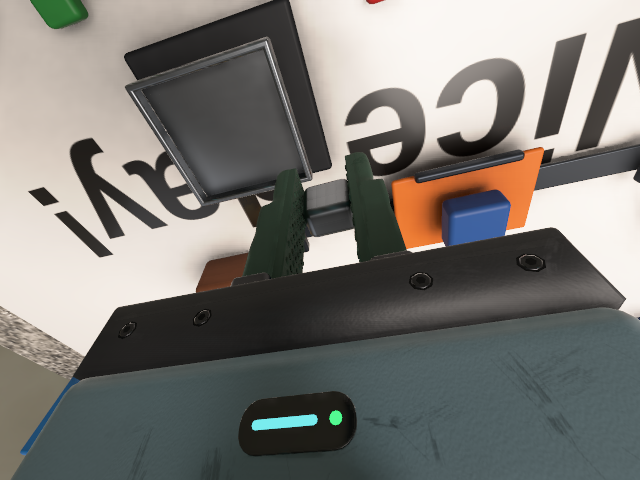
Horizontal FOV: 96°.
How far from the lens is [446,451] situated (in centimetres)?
3.8

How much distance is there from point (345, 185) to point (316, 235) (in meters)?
0.03

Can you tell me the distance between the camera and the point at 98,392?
2.32 inches

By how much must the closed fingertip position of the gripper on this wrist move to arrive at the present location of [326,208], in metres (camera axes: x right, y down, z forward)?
(0.001, 0.017, -0.017)

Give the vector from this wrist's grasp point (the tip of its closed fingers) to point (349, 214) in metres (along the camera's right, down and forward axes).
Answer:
(0.011, 0.020, -0.015)

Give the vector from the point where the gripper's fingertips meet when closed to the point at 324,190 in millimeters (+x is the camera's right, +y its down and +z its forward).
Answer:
(0, 8, -7)

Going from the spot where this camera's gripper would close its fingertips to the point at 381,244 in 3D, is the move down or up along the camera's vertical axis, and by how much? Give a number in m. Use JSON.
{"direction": "down", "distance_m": 0.033}

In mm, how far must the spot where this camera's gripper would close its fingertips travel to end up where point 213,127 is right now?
117

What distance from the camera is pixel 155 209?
319mm

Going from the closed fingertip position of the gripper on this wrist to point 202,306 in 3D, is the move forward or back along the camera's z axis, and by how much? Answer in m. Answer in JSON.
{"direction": "back", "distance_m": 0.079}

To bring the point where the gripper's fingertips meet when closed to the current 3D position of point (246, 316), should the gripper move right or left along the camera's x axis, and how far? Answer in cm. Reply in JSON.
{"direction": "left", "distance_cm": 1.9}

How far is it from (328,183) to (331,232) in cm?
2.6

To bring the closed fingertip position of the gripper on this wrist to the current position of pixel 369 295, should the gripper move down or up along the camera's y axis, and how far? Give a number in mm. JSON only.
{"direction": "down", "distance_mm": 44}

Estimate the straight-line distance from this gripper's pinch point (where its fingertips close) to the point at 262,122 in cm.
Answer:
9.5

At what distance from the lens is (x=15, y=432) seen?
1.51m

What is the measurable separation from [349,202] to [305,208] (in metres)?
0.02

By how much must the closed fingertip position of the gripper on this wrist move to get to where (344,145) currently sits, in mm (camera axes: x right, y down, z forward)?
(21, -57, 122)

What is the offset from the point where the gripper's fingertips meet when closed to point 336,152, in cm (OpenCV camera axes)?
(1.3, -5.2, 12.7)

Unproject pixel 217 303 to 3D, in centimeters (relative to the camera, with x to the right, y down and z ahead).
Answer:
(-2.5, 1.5, 7.0)

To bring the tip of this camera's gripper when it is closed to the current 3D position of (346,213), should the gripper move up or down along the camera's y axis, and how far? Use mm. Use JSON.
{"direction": "down", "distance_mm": 20}
